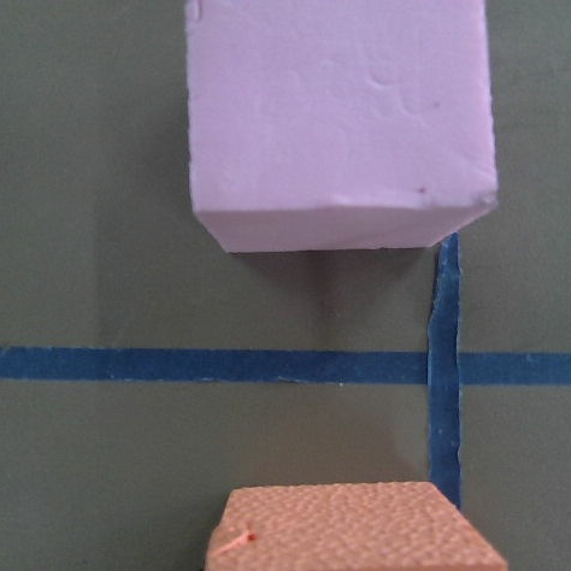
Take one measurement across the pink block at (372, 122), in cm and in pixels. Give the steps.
Physical size ≈ 6.2 cm
Opposite edges: (189, 127), (491, 120)
Apparent size = √((491 - 189)² + (127 - 120)²) = 302 px
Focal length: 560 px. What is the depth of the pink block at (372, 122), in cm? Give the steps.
Depth = focal length · physical size / apparent size = 560 · 6.2 / 302 = 11.5 cm
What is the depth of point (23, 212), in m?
0.172
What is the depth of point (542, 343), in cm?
17.2
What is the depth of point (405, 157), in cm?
11.4
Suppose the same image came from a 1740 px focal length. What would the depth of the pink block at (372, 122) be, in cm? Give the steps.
Depth = focal length · physical size / apparent size = 1740 · 6.2 / 302 = 35.7 cm
